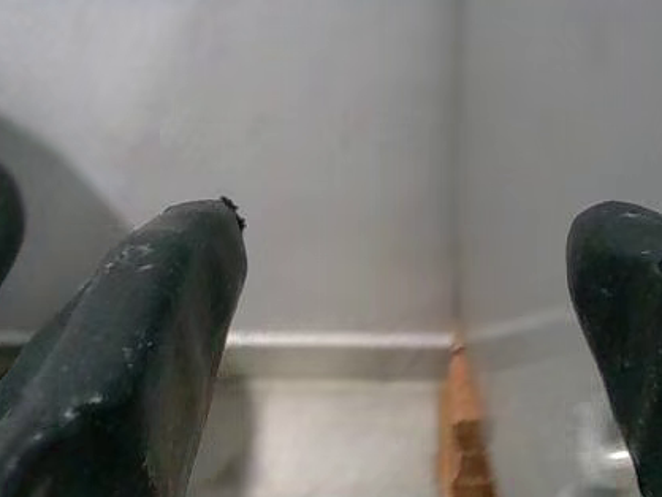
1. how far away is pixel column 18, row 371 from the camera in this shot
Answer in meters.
roughly 0.06 meters
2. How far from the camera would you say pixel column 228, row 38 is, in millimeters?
roughly 663 millimeters
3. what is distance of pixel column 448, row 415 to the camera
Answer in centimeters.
roughly 79 centimeters
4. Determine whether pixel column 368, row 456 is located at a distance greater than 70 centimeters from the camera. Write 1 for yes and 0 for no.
1
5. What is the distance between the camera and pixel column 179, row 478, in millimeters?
roughly 78 millimeters
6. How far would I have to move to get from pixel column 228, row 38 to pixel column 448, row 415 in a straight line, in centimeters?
roughly 51 centimeters
